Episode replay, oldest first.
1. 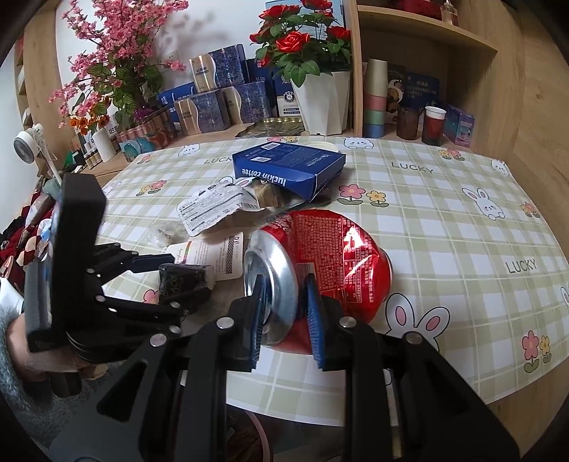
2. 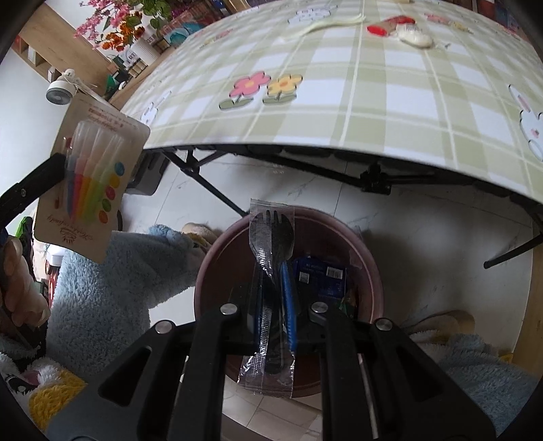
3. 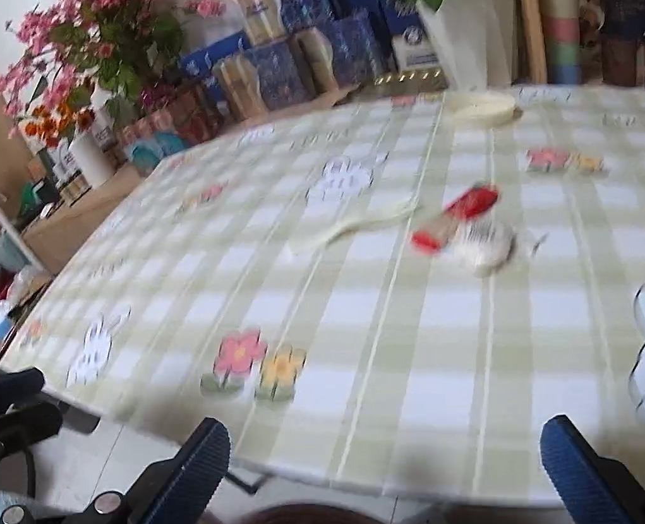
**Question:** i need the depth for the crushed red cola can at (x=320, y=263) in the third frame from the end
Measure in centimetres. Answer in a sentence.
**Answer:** From the lens, the crushed red cola can at (x=320, y=263) in the third frame from the end is about 13cm away.

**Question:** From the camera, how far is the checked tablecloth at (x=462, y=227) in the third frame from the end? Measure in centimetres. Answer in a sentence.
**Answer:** Measured from the camera, the checked tablecloth at (x=462, y=227) in the third frame from the end is 24cm away.

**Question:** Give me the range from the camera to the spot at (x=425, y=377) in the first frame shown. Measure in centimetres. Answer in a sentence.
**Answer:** The camera sees the spot at (x=425, y=377) in the first frame shown at a depth of 5cm.

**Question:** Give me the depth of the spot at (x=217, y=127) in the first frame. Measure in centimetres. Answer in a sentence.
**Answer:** The distance from the camera to the spot at (x=217, y=127) in the first frame comes out to 76cm.

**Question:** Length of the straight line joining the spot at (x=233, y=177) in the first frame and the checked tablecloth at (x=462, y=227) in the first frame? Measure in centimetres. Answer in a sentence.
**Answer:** The distance from the spot at (x=233, y=177) in the first frame to the checked tablecloth at (x=462, y=227) in the first frame is 41cm.

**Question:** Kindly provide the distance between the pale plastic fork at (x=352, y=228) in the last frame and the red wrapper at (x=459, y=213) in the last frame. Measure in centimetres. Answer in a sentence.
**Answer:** The 3D distance between the pale plastic fork at (x=352, y=228) in the last frame and the red wrapper at (x=459, y=213) in the last frame comes to 9cm.

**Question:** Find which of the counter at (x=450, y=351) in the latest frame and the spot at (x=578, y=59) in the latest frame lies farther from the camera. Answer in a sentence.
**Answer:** Of the counter at (x=450, y=351) in the latest frame and the spot at (x=578, y=59) in the latest frame, the one farther from the camera is the spot at (x=578, y=59) in the latest frame.

